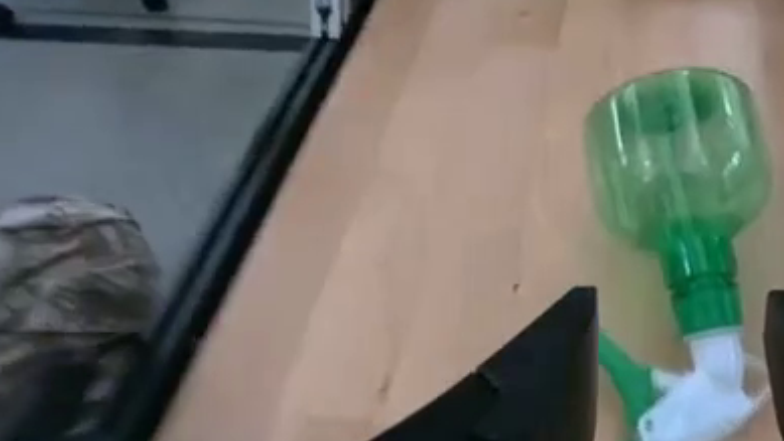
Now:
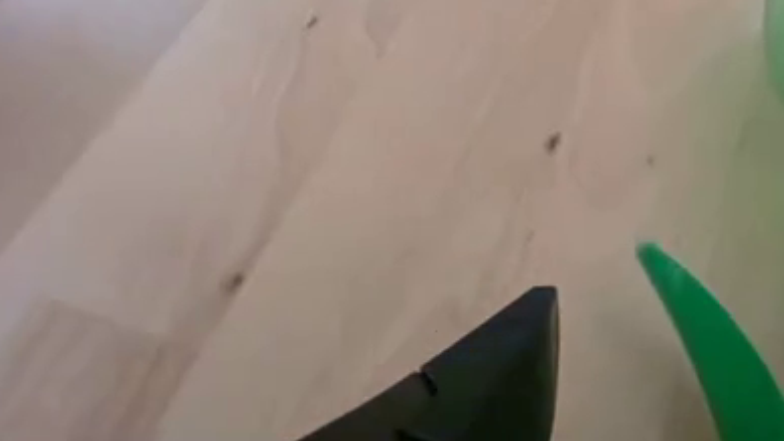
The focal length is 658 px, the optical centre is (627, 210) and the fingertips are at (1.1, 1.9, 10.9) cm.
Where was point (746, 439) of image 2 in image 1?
[623, 380]
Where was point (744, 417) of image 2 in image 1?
[624, 375]
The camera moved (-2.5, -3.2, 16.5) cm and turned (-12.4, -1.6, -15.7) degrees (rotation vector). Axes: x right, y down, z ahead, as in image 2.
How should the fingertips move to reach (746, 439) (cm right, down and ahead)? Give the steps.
In image 1: (623, 380)
Lens distortion: small
Corrected for the turn = (623, 380) rotated by (12.4, 1.6, 15.7) degrees = (616, 231)
Parallax in y = 231 - 439 = -208 px
Pixels from centre = 231 - 210 = 21 px
Depth = (focal length · move down - pixels from centre · move ahead) / parallax = (658 · (-3.2) - 21 · 16.5) / (-208) = (-2105.6 - 346.5) / (-208) = -2452.1 / (-208) = 11.8 cm
Right of the camera = (x - centre x) · depth / focal length = (746 - 627) · 11.8 / 658 = 2.1 cm
Down from the camera = (y - centre y) · depth / focal length = (439 - 210) · 11.8 / 658 = 4.1 cm
Offset = (right, down, depth) - fingertips = (2.1, 4.1, 11.8) - (1.1, 1.9, 10.9) = (1.0, 2.2, 0.9) cm
Would closing now pinch that exact spot? no
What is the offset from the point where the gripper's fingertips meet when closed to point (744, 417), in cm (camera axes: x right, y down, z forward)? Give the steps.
In image 1: (624, 375)
Lens distortion: small
Corrected for the turn = (624, 375) rotated by (12.4, 1.6, 15.7) degrees = (618, 227)
Parallax in y = 227 - 417 = -190 px
Pixels from centre = 227 - 210 = 17 px
Depth = (focal length · move down - pixels from centre · move ahead) / parallax = (658 · (-3.2) - 17 · 16.5) / (-190) = (-2105.6 - 280.5) / (-190) = -2386.1 / (-190) = 12.6 cm
Right of the camera = (x - centre x) · depth / focal length = (744 - 627) · 12.6 / 658 = 2.2 cm
Down from the camera = (y - centre y) · depth / focal length = (417 - 210) · 12.6 / 658 = 4.0 cm
Offset = (right, down, depth) - fingertips = (2.2, 4.0, 12.6) - (1.1, 1.9, 10.9) = (1.1, 2.1, 1.7) cm
Would closing now pinch that exact spot? no
